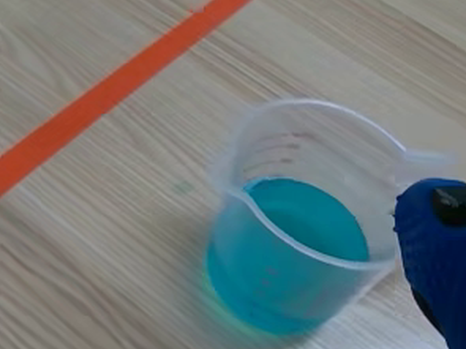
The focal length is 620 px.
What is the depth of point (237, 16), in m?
0.446
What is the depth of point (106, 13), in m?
0.426
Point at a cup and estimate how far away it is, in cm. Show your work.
Pixel: (310, 177)
Opposite edges: (248, 321), (359, 115)
Span in the image = sqrt((359 - 248)^2 + (321 - 115)^2) = 234 px
Real span ≈ 11.1 cm
Depth = focal length * real span / span in the image = 620 * 11.1 / 234 = 29.4 cm
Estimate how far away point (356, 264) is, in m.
0.247
